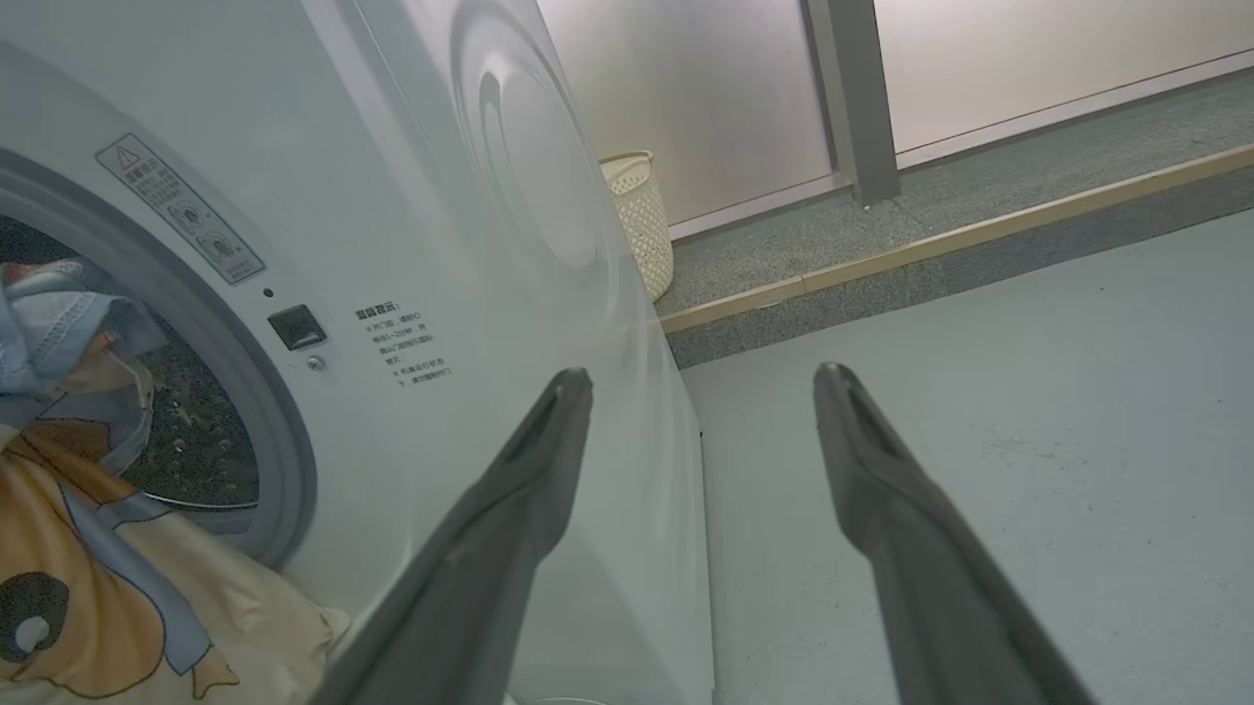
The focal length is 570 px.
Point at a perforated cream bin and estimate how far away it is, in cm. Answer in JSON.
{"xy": [627, 167], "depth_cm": 94.1}
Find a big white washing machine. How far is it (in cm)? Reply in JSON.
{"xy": [273, 121], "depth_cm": 24.2}
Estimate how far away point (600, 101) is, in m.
1.23
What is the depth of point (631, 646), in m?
0.41
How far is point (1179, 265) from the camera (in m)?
0.89
